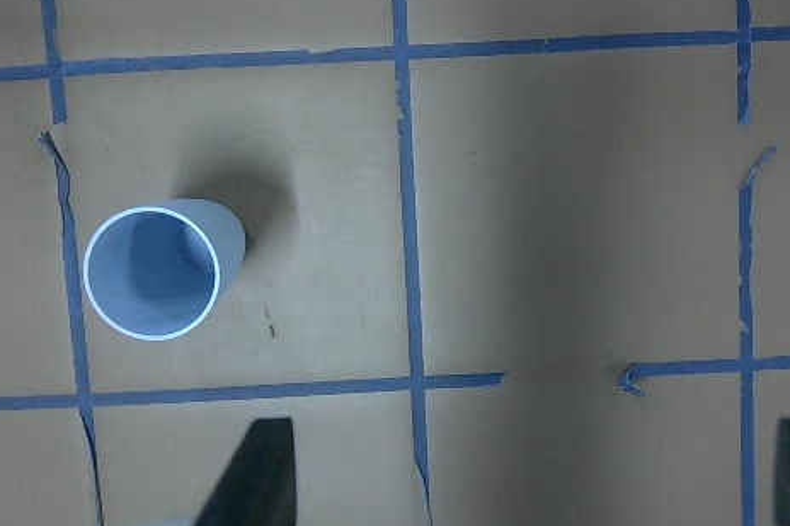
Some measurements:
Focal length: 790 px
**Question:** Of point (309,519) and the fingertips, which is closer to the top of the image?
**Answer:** The fingertips are nearer the top of the image than point (309,519).

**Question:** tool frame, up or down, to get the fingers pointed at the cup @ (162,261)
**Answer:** Move down.

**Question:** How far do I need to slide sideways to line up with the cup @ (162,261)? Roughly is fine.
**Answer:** 9in left, approximately.

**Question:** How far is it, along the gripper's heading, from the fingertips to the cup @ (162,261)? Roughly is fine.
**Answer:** 15in ahead.

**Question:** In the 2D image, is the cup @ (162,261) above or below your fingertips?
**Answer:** In the 2D image, the cup @ (162,261) is above the fingertips.

